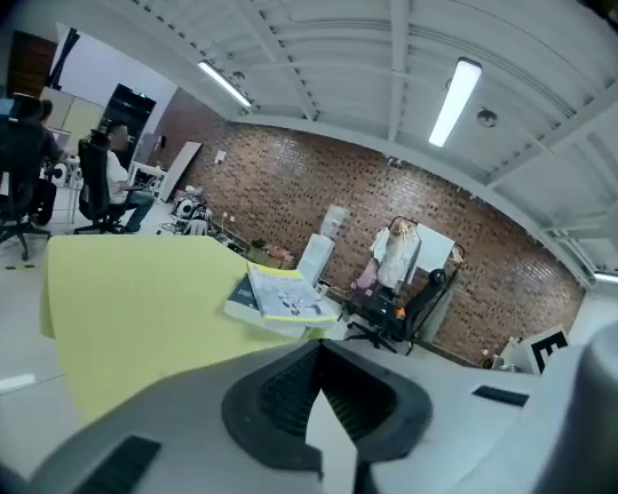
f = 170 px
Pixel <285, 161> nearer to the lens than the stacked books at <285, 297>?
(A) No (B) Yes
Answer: A
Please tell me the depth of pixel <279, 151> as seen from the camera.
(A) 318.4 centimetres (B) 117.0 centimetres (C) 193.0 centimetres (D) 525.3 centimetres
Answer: A
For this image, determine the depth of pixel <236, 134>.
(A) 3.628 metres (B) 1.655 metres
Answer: A
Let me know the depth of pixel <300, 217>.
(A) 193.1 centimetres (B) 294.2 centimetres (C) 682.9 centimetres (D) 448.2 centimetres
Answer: B
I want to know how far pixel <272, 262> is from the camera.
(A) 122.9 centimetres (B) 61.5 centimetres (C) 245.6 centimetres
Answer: C
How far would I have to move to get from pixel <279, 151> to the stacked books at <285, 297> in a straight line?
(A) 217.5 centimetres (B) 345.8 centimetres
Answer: B
